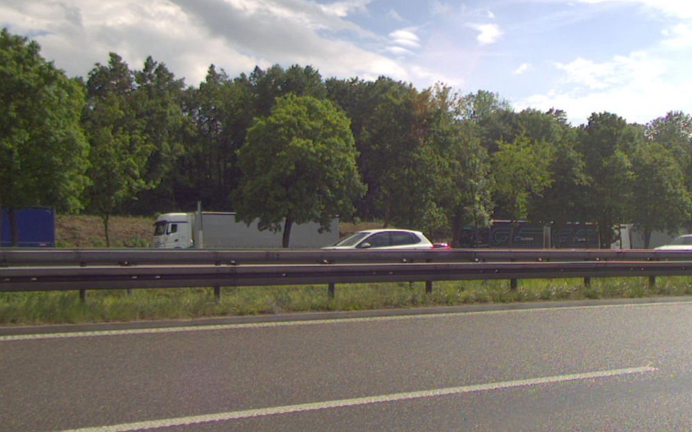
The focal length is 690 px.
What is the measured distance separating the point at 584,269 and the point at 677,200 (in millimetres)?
47371

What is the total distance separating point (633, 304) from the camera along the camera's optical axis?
11817 mm

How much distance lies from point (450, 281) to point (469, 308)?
9.64 ft

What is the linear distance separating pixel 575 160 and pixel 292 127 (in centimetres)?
2608

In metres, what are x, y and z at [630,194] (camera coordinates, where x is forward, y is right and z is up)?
(59.28, 24.54, 1.80)

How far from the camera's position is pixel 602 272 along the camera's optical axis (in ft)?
56.1

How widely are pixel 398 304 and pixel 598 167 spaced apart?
165ft

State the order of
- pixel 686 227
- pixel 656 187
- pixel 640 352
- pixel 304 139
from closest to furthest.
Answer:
pixel 640 352 < pixel 304 139 < pixel 656 187 < pixel 686 227

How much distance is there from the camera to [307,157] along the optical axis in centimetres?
4056

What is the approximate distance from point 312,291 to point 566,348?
5898mm

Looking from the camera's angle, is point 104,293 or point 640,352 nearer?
point 640,352

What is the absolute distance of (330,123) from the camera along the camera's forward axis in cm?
4189

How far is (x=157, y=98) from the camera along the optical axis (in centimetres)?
7765

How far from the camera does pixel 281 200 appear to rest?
4042 cm

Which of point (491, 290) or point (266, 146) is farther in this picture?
point (266, 146)

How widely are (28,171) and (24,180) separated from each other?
1.55 meters

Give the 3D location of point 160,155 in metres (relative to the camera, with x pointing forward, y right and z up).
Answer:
(77.09, -20.83, 6.60)

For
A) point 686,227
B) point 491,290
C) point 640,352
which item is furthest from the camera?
point 686,227

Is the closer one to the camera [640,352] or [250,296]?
[640,352]

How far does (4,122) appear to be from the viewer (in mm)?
34001

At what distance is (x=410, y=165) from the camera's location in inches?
1804

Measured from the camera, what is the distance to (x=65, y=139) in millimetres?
34501

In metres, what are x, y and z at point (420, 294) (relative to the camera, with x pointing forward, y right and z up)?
(11.87, 1.28, -1.30)
